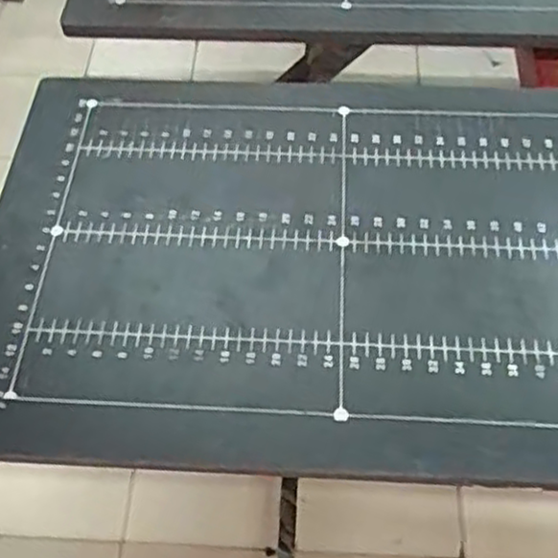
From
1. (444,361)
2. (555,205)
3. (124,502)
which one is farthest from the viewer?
(124,502)

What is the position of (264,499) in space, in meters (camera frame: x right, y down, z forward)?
(-0.027, 0.395, 1.304)

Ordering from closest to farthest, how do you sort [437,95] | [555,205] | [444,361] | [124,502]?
1. [444,361]
2. [555,205]
3. [437,95]
4. [124,502]

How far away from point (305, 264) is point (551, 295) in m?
0.203

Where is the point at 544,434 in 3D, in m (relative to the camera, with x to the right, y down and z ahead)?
(0.192, 0.113, 0.529)

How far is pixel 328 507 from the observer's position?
1.466m

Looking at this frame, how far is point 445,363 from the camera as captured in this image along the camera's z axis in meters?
0.565

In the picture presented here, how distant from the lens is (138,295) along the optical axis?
1.986 ft

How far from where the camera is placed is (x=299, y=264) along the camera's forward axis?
0.622 m

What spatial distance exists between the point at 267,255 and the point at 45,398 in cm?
21.5

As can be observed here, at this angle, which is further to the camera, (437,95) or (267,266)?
(437,95)

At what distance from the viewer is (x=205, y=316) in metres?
0.590

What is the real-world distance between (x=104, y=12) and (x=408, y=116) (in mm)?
392

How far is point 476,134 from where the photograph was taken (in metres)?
0.696

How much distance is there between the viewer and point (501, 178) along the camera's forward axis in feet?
2.229

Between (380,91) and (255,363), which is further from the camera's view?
(380,91)

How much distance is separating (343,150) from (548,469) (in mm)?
338

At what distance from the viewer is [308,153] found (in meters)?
0.697

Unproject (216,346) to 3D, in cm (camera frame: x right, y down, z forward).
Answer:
(-5.0, 5.4, 57.5)

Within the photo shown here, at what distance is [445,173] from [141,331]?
31.6cm

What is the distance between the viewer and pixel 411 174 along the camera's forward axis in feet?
2.235

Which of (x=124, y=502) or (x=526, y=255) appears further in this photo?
(x=124, y=502)

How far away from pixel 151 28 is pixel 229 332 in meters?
0.438
